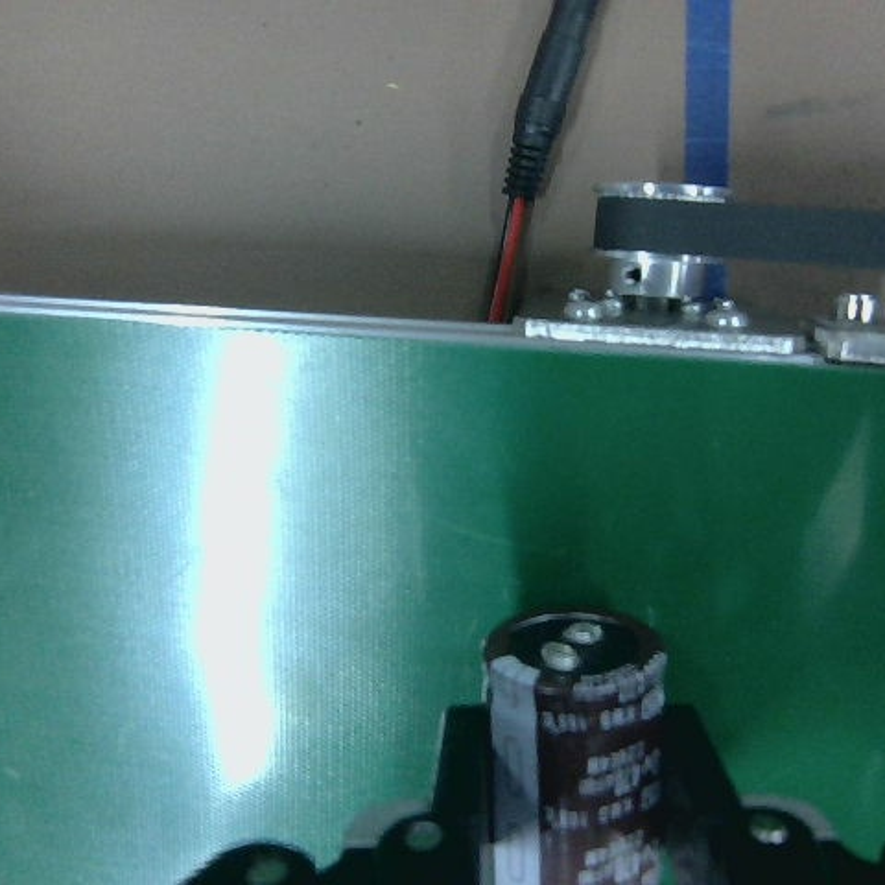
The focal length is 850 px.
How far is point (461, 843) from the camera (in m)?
0.11
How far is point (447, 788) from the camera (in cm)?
12.7
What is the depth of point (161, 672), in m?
0.17
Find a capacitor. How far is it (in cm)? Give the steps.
Location: (578, 696)
Opposite edges: (493, 748), (660, 748)
Size in pixels = 660 - 493 = 167 px
Physical size ≈ 2.7 cm
Distance = focal length · physical size / size in pixels = 850 · 2.7 / 167 = 13.7 cm
